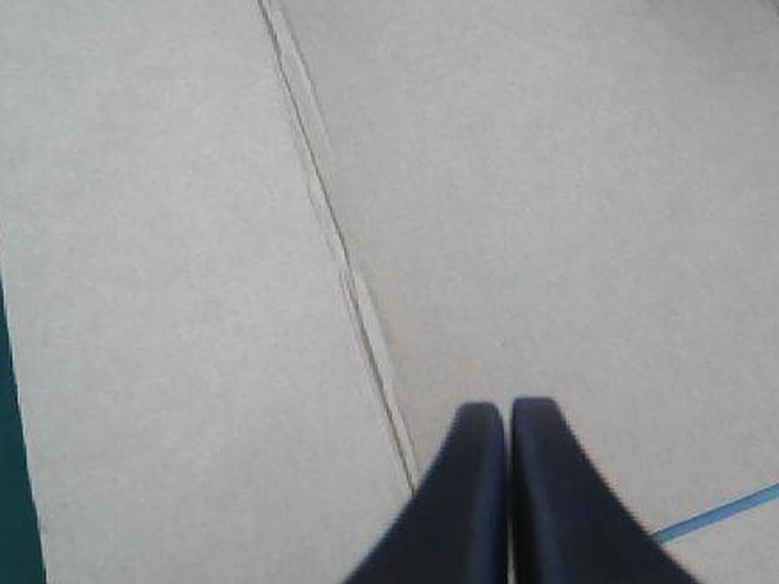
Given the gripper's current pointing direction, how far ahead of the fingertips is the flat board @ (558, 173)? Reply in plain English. 7.6 inches forward.
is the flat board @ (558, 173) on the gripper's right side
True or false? True.
